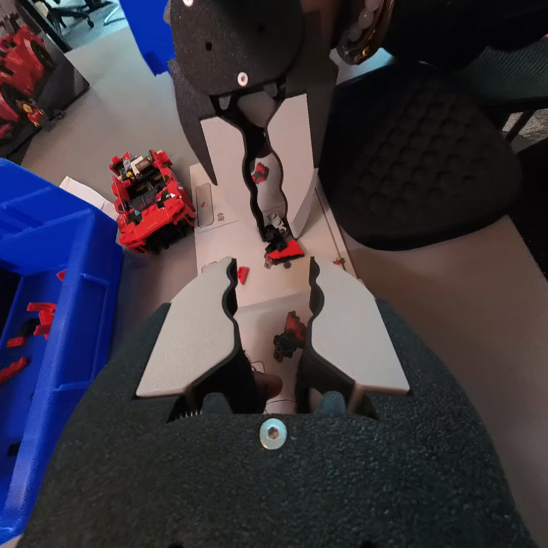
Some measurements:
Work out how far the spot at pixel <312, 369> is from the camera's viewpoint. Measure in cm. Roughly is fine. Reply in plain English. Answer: The spot at pixel <312, 369> appears at a camera distance of 7 cm.
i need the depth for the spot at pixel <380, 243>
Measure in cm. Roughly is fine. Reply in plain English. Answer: The camera depth at the spot at pixel <380, 243> is 17 cm.
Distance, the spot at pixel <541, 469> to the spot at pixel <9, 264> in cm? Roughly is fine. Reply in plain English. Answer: Taking depth into account, the spot at pixel <541, 469> and the spot at pixel <9, 264> are 44 cm apart.
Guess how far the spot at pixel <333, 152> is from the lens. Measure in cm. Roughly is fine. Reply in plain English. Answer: The spot at pixel <333, 152> appears at a camera distance of 19 cm.
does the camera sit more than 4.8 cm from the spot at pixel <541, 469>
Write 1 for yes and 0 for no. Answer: 1
